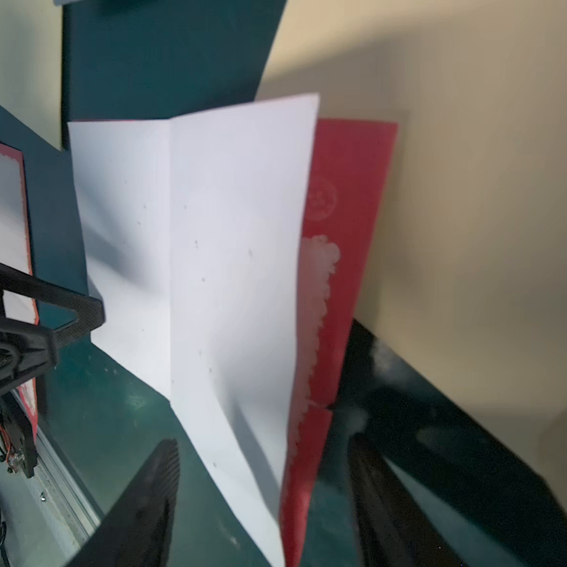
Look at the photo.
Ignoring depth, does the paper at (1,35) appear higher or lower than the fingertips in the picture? higher
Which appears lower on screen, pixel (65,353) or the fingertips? the fingertips
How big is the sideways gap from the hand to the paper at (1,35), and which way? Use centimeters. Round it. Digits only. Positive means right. -16
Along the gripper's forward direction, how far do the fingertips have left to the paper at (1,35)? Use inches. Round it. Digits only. 7
